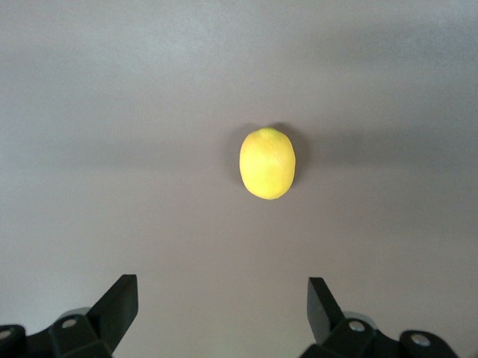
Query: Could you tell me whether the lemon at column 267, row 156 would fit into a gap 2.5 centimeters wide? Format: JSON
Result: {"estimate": false}
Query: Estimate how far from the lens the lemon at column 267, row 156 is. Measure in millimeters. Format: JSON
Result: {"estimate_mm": 296}
